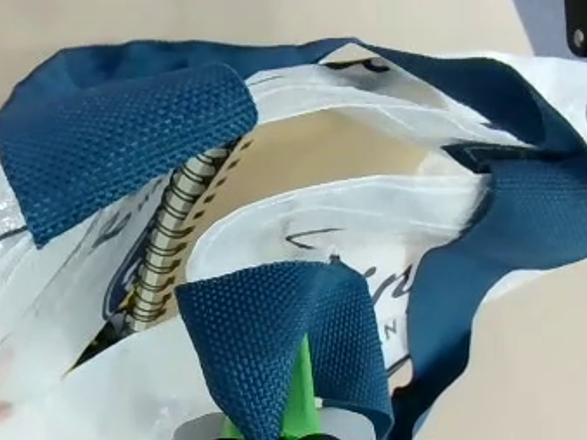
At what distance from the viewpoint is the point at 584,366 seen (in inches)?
22.17

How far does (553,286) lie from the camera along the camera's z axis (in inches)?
20.72

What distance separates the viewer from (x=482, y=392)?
0.483m

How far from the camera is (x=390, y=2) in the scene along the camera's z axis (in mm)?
439

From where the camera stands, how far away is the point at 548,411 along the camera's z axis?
21.02 inches

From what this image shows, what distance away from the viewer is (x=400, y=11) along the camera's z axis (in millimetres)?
445

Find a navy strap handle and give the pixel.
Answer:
(288,333)

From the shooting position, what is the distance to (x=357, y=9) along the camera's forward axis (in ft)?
1.390
